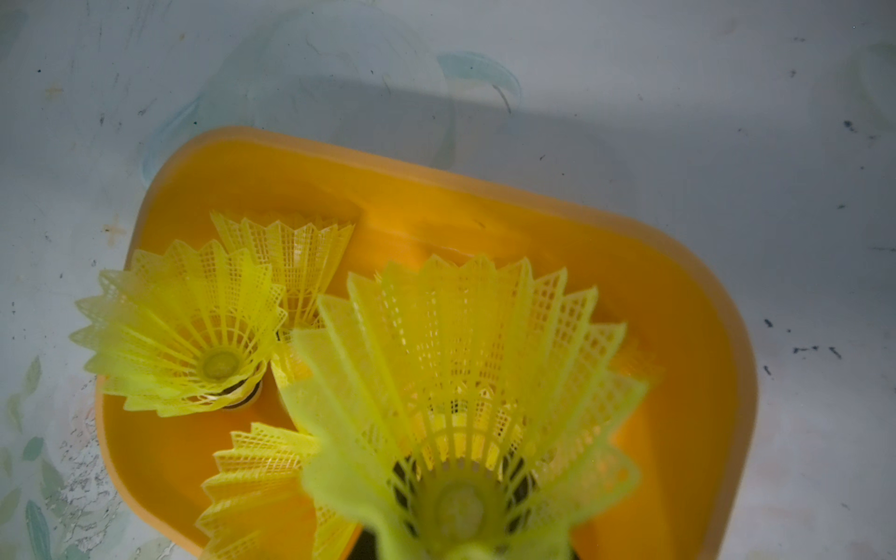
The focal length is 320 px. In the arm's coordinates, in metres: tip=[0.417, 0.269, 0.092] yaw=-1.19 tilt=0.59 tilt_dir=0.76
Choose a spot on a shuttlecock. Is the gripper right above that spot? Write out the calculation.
Shuttlecock: at (185, 316)
Spot straight below the gripper: (488, 401)
Error right in the image ~ -0.120 m
Error up in the image ~ 0.042 m
Image right, in the arm's axes = (cos(yaw), sin(yaw)) = (cos(-1.19), sin(-1.19)) = (0.372, -0.928)
Image up, in the arm's axes = (-sin(yaw), cos(yaw)) = (0.928, 0.372)
Move = error right * image right + error up * image up = -0.120 * (0.372, -0.928) + 0.042 * (0.928, 0.372) = (-0.006, 0.127) m
Goal = tip + move = (0.417, 0.269) + (-0.006, 0.127) = (0.411, 0.396) m
Distance to move = sqrt((-0.006)**2 + 0.127**2) = 0.127 m
Lined up (within 0.02 m)? 0.127 >= 0.02, so no
